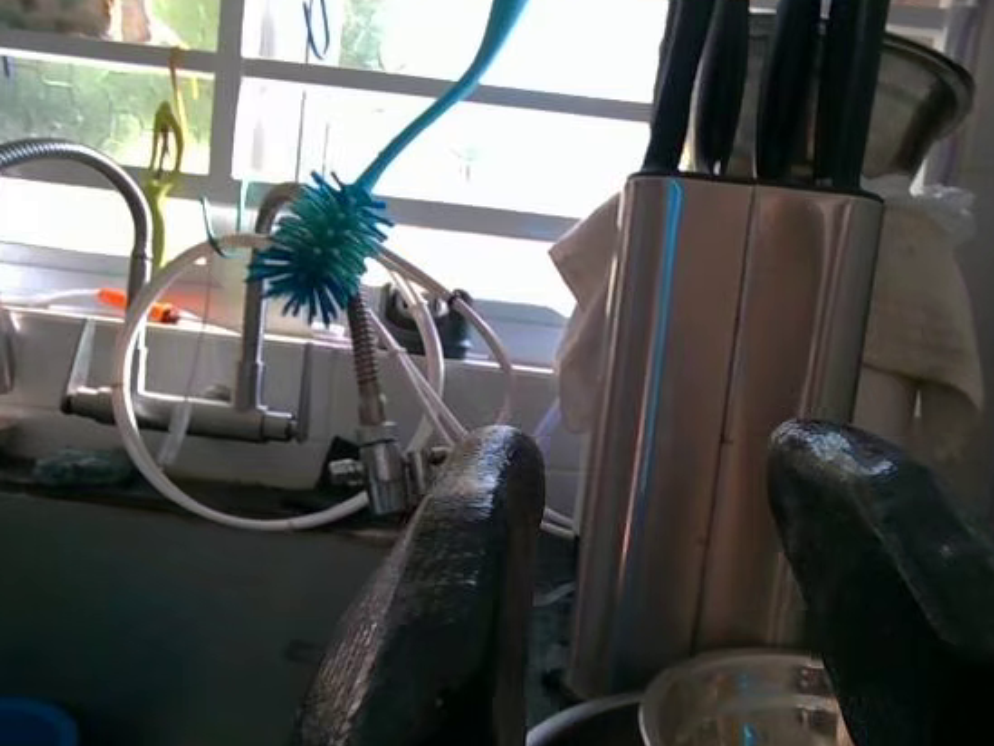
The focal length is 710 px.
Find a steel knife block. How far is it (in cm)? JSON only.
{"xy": [743, 281], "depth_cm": 28.6}
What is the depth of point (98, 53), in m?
0.594
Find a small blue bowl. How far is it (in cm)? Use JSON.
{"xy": [33, 728], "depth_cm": 53.3}
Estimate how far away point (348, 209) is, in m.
0.420
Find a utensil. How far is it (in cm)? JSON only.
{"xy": [790, 53], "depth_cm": 31.7}
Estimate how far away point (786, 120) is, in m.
0.330
